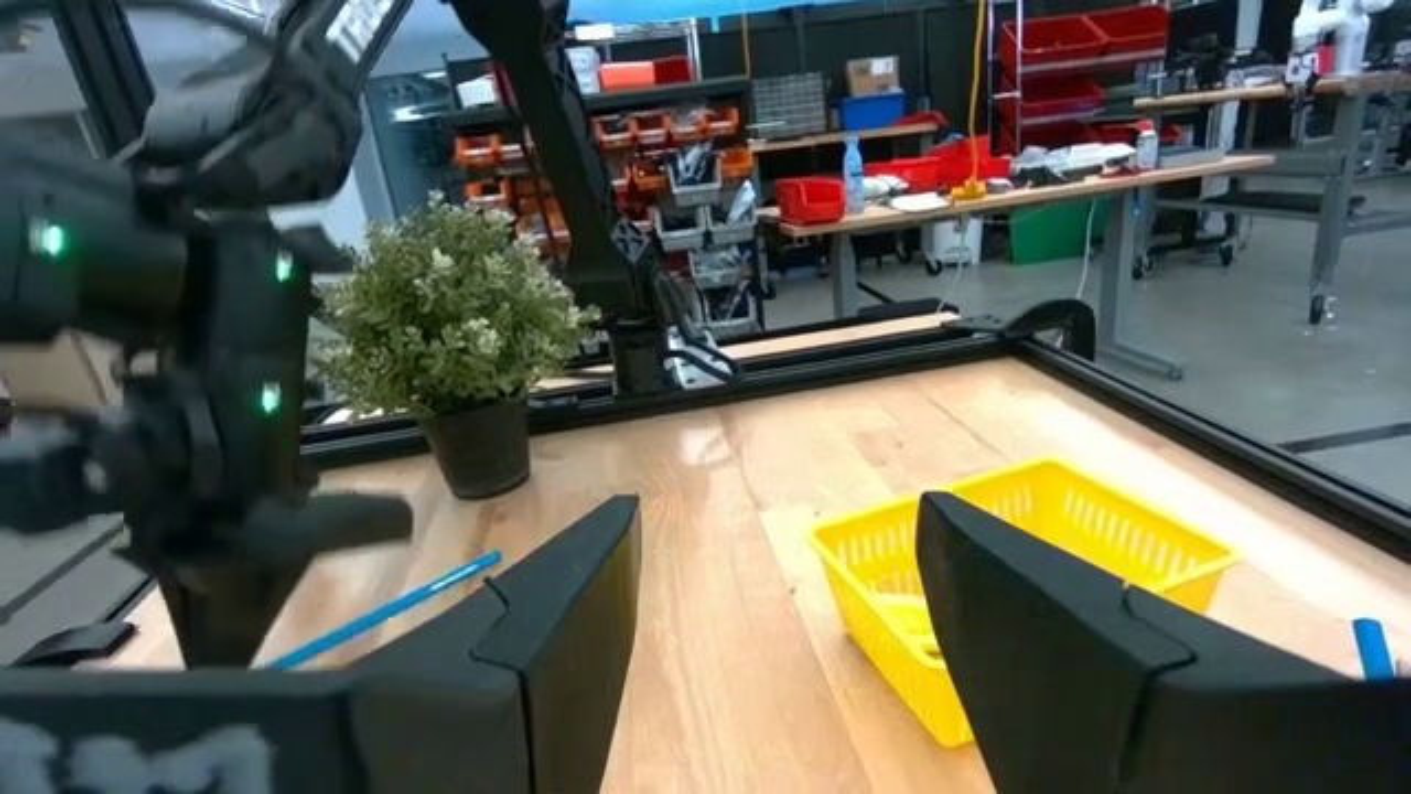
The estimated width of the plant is 161 mm.
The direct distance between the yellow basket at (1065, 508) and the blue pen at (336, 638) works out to 403 mm.
